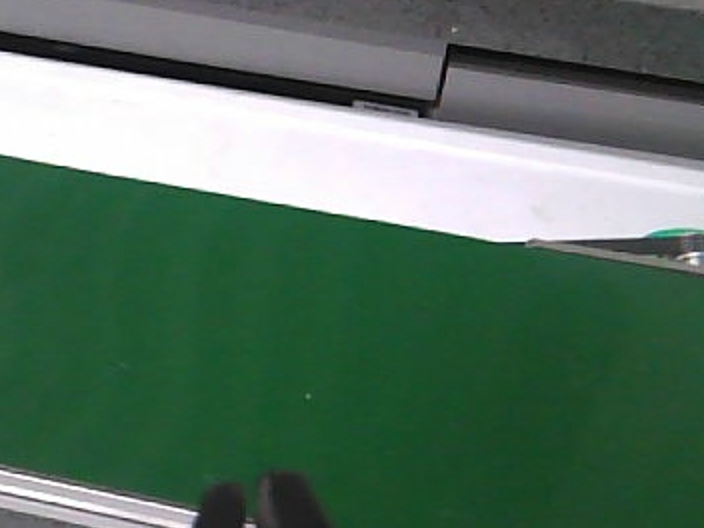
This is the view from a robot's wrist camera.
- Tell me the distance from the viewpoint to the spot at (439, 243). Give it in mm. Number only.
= 394
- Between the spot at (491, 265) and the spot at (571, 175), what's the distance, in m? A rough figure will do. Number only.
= 0.18
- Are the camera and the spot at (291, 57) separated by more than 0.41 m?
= Yep.
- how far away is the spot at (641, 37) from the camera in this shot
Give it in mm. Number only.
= 520
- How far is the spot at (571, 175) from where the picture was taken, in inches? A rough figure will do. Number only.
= 22
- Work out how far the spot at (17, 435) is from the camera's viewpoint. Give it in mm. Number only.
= 301
